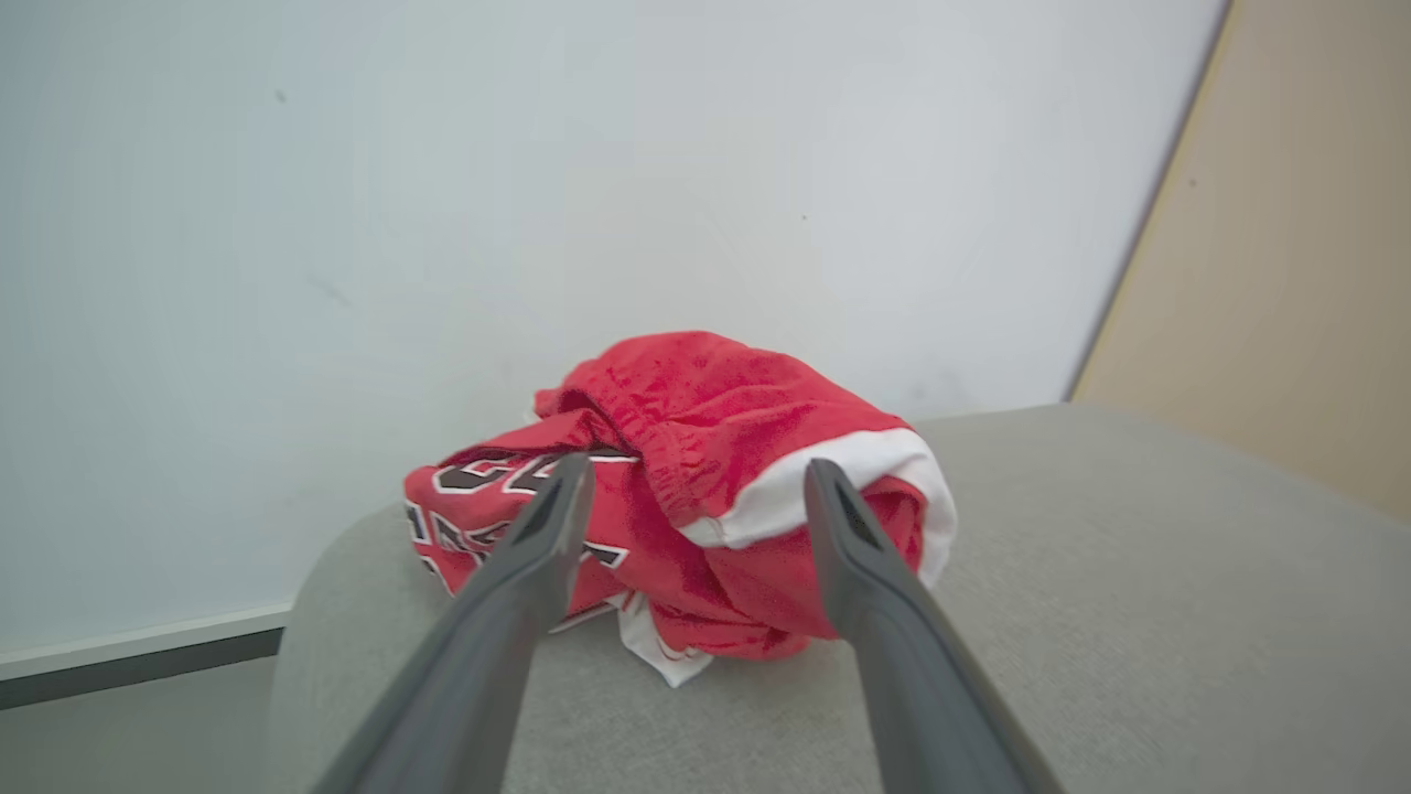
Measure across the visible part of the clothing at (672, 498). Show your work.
Real size ≈ 16.2 cm
Edges: (598, 358), (758, 659)
Size in the image = √((758 - 598)² + (659 - 358)²) = 341 px
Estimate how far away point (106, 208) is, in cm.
40.1
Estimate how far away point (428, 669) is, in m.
0.065
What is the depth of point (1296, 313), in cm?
79.6
